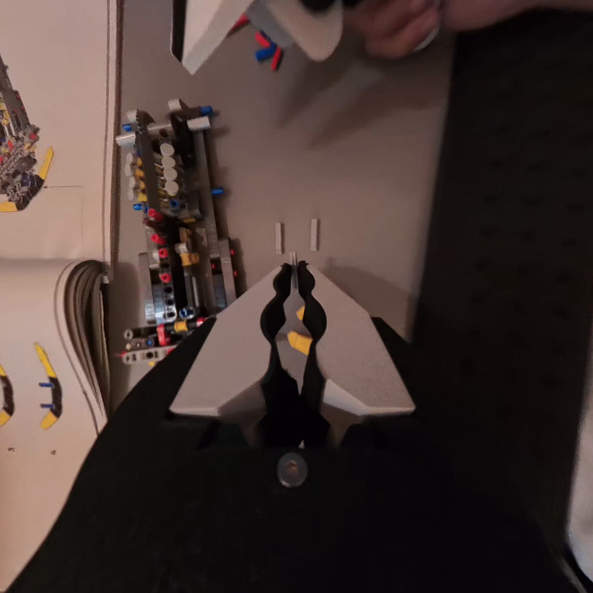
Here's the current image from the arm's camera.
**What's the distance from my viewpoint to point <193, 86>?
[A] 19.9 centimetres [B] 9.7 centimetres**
A

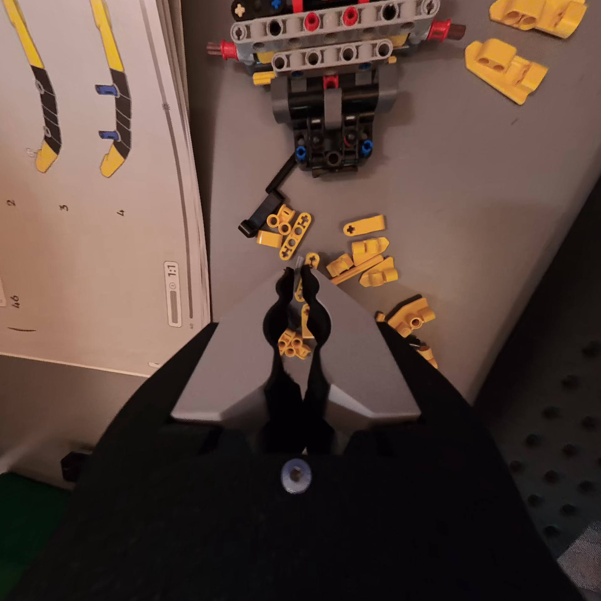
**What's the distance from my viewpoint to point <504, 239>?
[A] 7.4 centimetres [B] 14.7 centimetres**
B

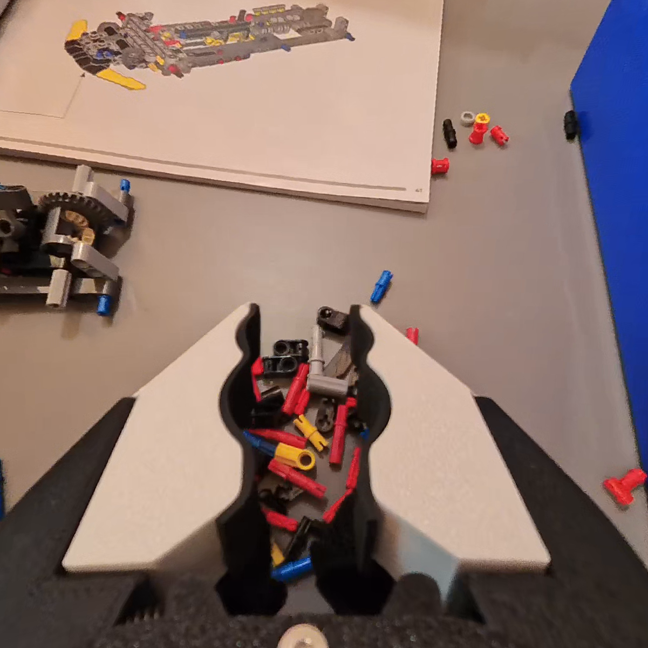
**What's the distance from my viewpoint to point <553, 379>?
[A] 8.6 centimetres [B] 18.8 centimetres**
B

